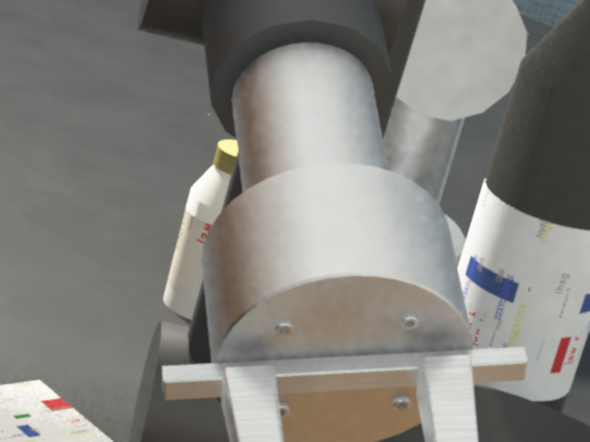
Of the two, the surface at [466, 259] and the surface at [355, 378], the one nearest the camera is the surface at [355, 378].
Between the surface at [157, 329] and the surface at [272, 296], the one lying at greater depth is the surface at [157, 329].
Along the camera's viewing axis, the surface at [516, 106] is 1.38 metres out.
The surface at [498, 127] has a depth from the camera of 2.05 metres.
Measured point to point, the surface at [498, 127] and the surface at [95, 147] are 0.44 metres apart.
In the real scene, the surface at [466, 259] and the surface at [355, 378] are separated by 0.80 metres, point to point.
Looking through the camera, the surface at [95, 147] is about 1.75 metres away.
